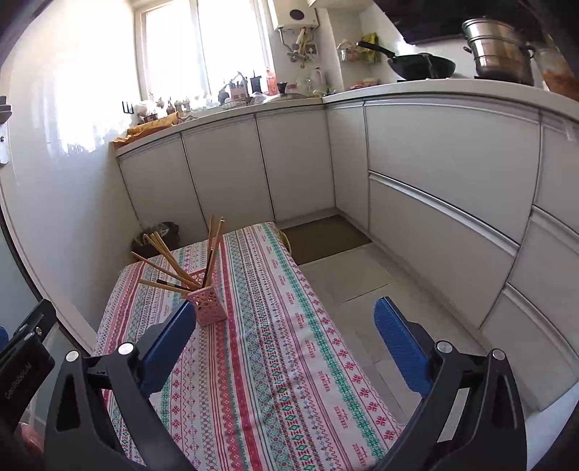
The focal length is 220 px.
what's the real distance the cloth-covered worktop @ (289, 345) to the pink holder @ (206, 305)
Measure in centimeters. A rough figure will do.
19 cm
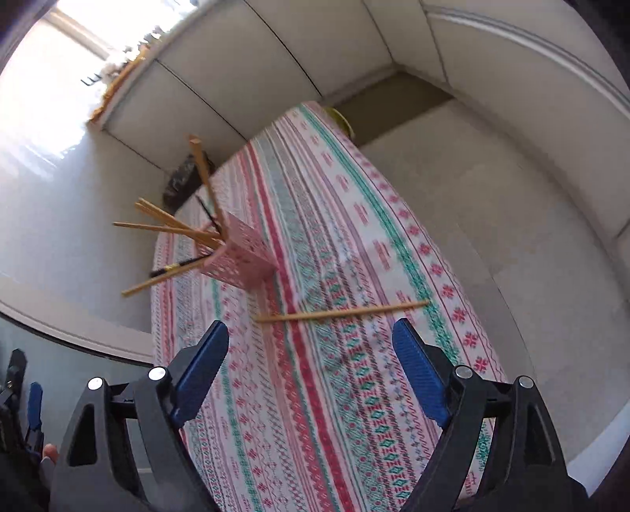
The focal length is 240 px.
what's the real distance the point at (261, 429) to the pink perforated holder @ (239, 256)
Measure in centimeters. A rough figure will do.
24 cm
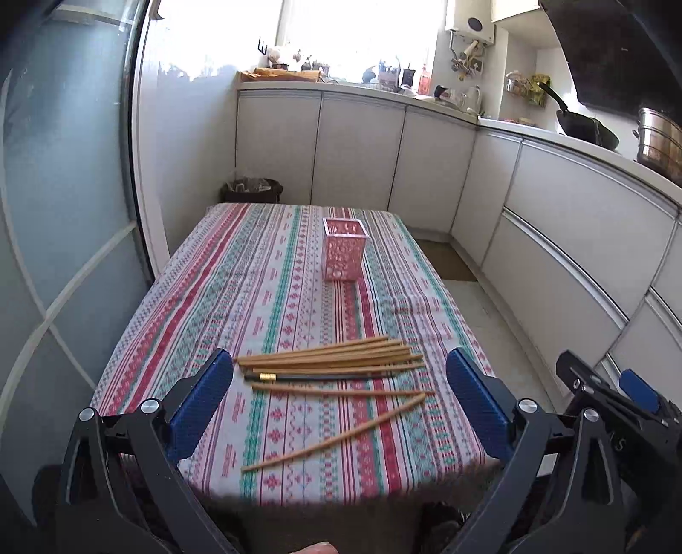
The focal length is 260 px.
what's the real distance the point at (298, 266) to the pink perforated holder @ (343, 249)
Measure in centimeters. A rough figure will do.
12 cm
